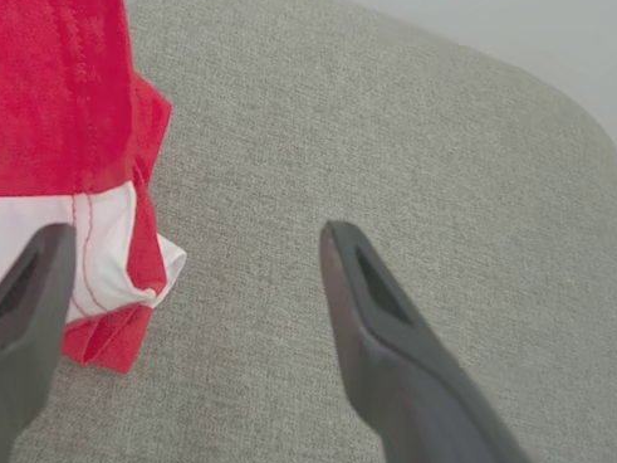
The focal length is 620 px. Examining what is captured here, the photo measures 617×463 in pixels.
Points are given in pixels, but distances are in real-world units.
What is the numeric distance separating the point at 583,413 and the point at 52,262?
0.740 ft

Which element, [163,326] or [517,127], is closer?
[163,326]

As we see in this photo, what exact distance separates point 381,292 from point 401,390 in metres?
0.017

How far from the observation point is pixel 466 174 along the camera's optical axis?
0.292 m

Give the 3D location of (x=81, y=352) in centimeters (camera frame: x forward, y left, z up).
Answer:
(16.6, 6.3, -3.4)

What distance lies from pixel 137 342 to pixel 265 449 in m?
0.048

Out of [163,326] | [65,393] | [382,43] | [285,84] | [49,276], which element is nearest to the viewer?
[49,276]

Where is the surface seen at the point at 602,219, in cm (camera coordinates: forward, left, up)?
(33.4, -14.6, 0.7)

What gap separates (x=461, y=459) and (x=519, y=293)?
0.687 feet

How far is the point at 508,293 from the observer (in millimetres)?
265

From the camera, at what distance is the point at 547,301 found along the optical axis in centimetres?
27.5

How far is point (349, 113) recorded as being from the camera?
0.275 meters

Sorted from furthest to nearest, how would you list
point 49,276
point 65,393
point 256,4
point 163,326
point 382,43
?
point 382,43
point 256,4
point 163,326
point 65,393
point 49,276

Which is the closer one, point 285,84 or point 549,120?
point 285,84

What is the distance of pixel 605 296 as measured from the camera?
0.982ft

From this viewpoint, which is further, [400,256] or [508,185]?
[508,185]

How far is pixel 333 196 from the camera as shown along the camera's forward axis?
9.59 inches

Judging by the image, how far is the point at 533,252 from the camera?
0.287m

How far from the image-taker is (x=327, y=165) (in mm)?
250

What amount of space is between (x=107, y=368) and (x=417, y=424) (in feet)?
0.392

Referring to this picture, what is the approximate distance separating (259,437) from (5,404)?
0.394 ft

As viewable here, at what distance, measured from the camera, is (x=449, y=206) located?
274 mm

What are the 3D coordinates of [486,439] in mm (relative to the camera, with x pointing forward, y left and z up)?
(72, -19, -22)
